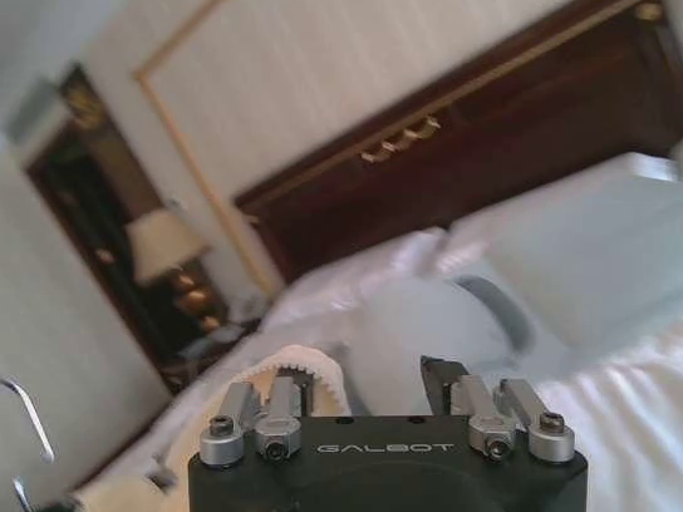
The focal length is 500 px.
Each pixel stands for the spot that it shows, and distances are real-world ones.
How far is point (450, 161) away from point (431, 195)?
0.556ft

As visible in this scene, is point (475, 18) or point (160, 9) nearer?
point (475, 18)

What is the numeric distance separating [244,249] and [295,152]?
2.335 feet

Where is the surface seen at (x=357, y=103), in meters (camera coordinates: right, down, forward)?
(0.066, -0.647, 2.104)

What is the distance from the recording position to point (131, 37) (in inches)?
100.08

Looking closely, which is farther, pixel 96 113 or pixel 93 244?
pixel 93 244

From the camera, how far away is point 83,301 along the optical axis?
3.630 metres

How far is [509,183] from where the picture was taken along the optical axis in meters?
1.894

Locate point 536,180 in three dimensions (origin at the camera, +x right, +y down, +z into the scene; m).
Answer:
(0.726, -0.283, 1.835)

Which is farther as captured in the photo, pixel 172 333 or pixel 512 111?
pixel 172 333

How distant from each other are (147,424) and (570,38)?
3641 mm

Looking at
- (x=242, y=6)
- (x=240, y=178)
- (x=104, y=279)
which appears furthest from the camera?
(x=104, y=279)

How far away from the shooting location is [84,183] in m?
3.739

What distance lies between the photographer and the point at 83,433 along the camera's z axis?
3.371 m

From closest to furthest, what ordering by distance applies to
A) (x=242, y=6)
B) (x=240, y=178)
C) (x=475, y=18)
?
1. (x=475, y=18)
2. (x=242, y=6)
3. (x=240, y=178)

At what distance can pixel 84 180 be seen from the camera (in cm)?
375.1

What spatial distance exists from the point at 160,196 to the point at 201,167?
1.424ft

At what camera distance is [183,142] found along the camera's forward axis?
2675 millimetres

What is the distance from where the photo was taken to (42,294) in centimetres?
343.3

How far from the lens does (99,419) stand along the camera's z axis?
348.0 centimetres

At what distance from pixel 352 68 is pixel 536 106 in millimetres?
758

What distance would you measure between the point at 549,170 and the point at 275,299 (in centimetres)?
161.5

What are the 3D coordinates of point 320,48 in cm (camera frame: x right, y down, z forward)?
(-8.7, -87.1, 207.6)
